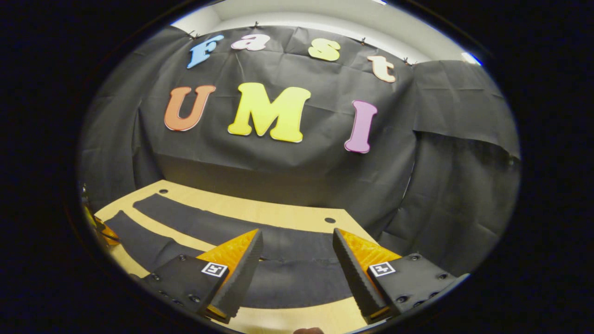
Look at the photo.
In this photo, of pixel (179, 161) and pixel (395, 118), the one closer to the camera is pixel (179, 161).
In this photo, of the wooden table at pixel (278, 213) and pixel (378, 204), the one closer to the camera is the wooden table at pixel (278, 213).
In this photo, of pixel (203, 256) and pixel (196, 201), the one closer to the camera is pixel (203, 256).
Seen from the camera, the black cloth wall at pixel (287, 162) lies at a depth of 71.5 centimeters.
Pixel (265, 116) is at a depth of 66.1 centimeters.
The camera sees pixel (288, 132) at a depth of 69.4 centimeters.
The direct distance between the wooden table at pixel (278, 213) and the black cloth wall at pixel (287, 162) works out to 28.0 centimeters.
